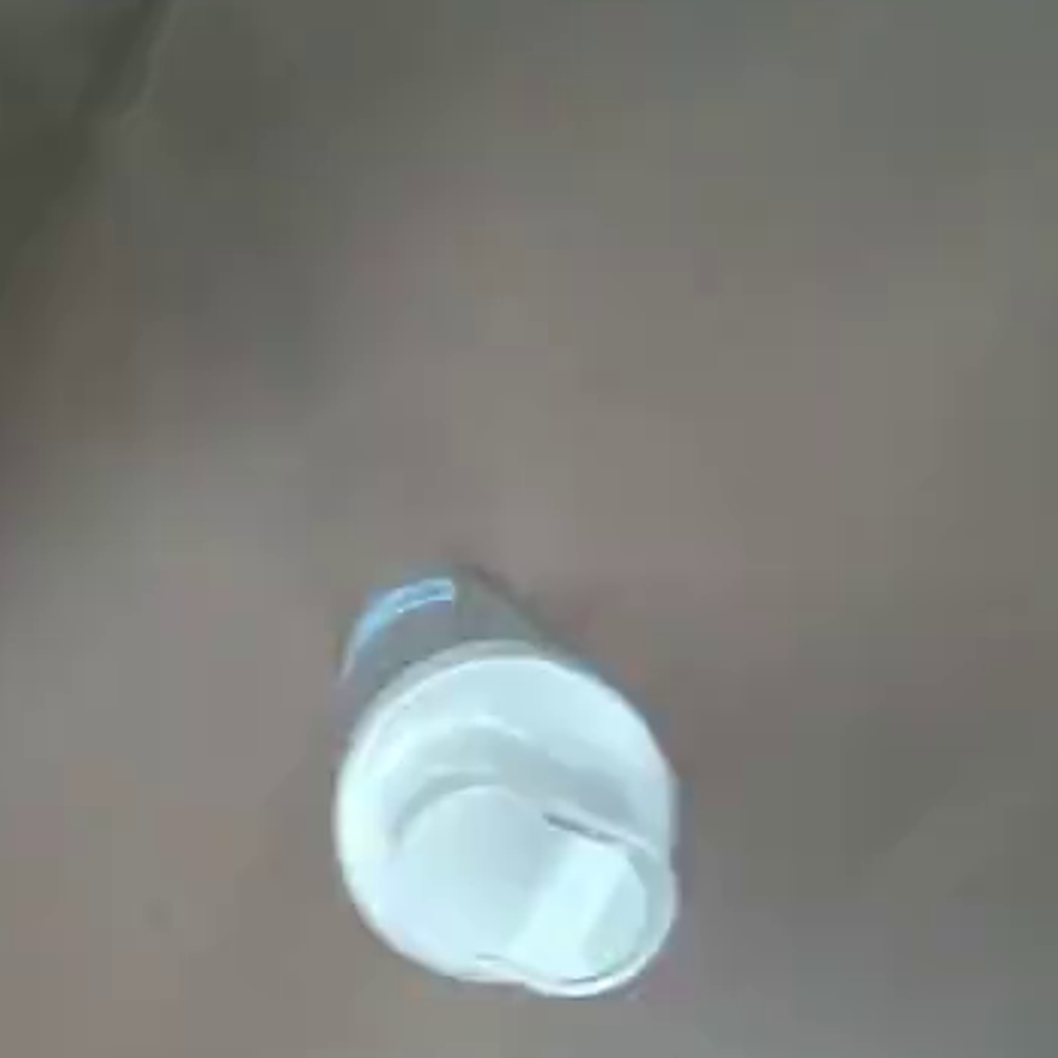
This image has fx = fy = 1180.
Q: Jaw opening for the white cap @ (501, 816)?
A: About 5.8 centimetres.
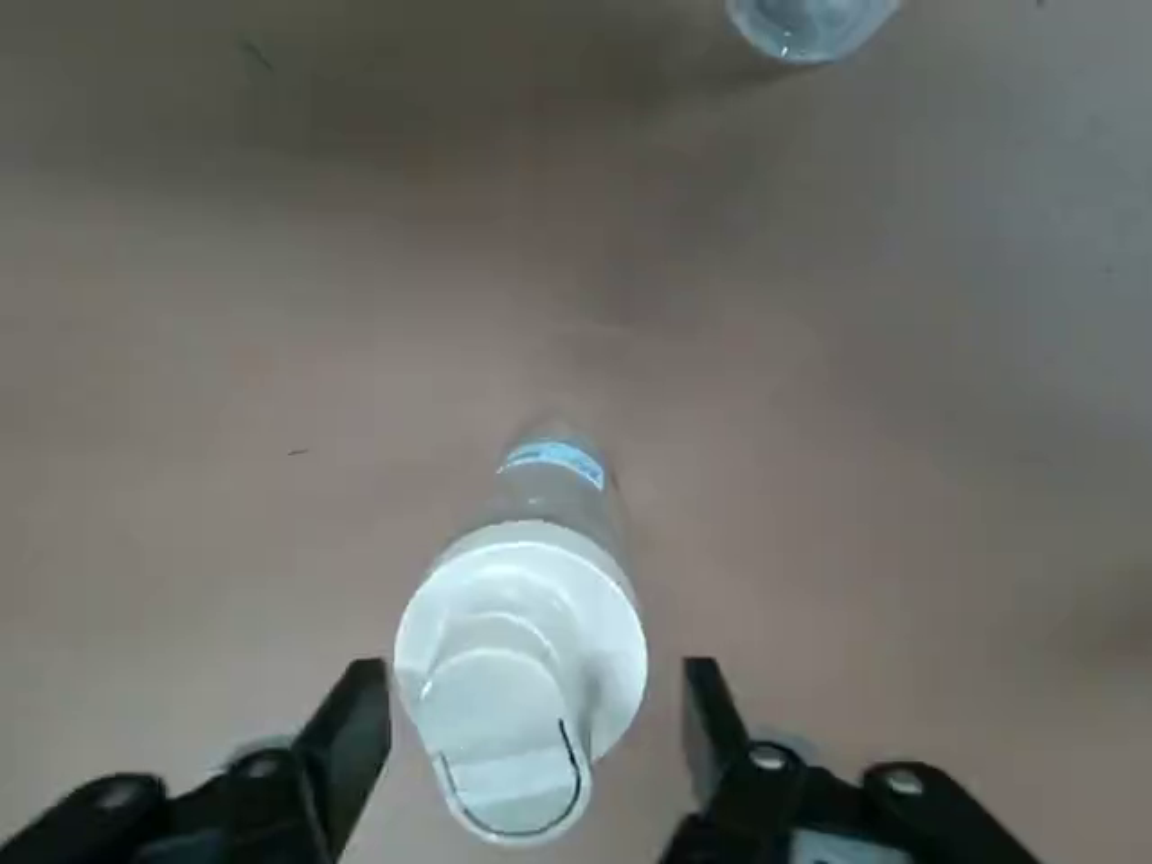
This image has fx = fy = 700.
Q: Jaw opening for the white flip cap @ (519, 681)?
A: About 5.8 centimetres.
